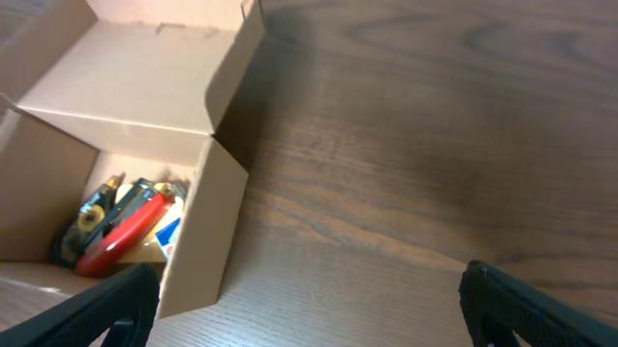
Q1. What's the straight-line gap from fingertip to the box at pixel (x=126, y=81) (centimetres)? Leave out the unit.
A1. 26.9

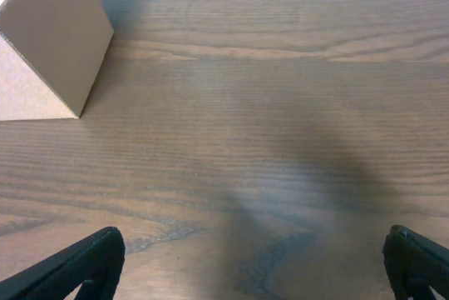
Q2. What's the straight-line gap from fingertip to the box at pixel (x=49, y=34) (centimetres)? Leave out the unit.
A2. 23.6

